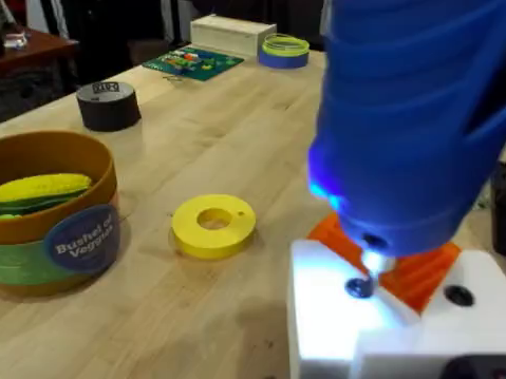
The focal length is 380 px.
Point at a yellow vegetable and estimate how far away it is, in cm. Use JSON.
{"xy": [34, 189], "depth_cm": 34.5}
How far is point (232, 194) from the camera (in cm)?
47.4
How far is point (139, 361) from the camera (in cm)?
29.6
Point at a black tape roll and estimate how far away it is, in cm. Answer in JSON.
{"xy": [109, 103], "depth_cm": 56.2}
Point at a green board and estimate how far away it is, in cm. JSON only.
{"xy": [191, 63], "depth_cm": 83.1}
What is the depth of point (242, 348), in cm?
30.9
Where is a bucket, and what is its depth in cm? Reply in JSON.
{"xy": [39, 248], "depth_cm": 29.5}
